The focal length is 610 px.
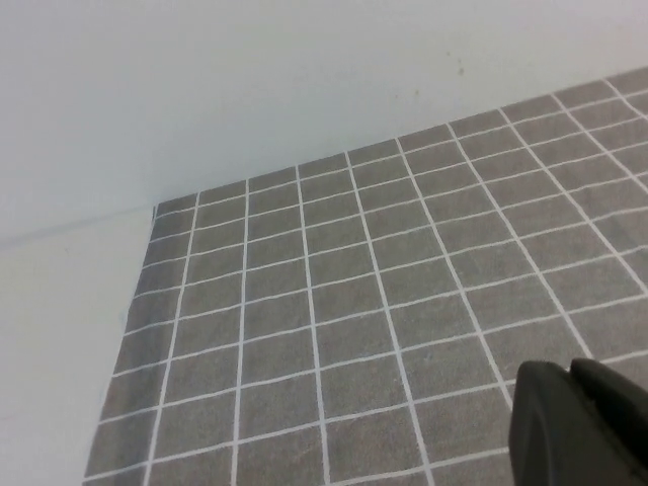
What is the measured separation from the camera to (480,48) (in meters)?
0.58

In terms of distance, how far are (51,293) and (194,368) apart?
0.20 m

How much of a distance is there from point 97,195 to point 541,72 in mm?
459

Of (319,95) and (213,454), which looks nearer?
(213,454)

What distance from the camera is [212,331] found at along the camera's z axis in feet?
1.45

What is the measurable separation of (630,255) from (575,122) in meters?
0.20

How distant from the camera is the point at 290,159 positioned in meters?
0.63

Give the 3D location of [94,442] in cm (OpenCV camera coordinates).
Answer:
(-13.9, 11.8, 38.0)

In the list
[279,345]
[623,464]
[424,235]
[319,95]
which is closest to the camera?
[623,464]

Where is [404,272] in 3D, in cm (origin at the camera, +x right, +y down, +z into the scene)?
(6.1, 1.6, 44.5)

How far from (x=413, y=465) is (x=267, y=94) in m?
0.38

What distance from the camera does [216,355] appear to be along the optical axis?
0.42 m

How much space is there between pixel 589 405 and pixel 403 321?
12.32 inches

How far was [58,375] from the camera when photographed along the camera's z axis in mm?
443

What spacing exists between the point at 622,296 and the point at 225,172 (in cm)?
39.3

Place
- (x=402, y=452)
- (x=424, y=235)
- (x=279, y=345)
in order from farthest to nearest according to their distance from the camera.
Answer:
1. (x=424, y=235)
2. (x=279, y=345)
3. (x=402, y=452)

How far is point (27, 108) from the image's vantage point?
0.56 m

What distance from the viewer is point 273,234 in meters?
0.53

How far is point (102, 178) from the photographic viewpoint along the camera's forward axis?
613mm

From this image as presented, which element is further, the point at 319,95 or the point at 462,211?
the point at 319,95

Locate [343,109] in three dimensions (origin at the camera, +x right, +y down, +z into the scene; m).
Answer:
(0.023, -0.140, 0.603)

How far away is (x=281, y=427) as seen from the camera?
1.164 feet
